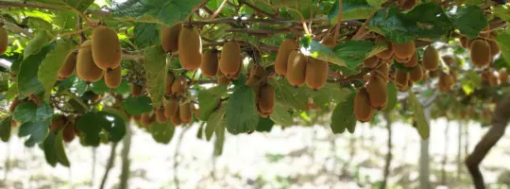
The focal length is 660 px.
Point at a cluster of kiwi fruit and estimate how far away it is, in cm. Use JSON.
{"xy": [96, 59], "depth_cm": 99.6}
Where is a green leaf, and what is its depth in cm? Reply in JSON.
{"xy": [54, 65], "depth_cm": 101.6}
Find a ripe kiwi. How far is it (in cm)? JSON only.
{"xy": [190, 48], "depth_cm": 104.6}
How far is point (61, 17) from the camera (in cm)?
118.5
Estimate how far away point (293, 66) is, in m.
1.07
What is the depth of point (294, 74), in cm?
106.3
